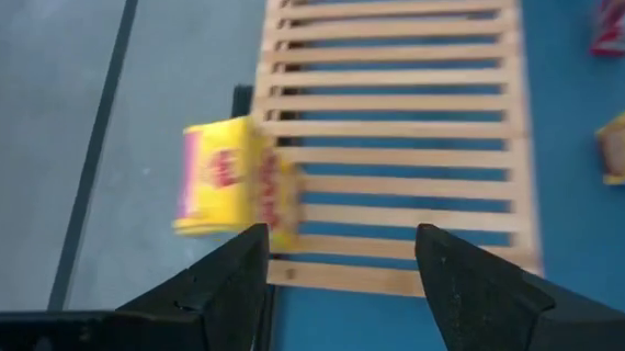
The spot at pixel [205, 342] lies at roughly 60 mm from the camera.
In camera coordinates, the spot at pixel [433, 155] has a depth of 311 mm.
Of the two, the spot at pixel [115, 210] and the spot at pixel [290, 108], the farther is the spot at pixel [115, 210].
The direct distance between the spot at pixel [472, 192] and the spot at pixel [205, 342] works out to 283 mm.
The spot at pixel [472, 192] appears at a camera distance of 298 mm.
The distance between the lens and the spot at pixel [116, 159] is 1608 mm.
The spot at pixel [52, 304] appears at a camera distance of 1473 mm.
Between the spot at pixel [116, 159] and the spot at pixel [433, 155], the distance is 1637 mm.
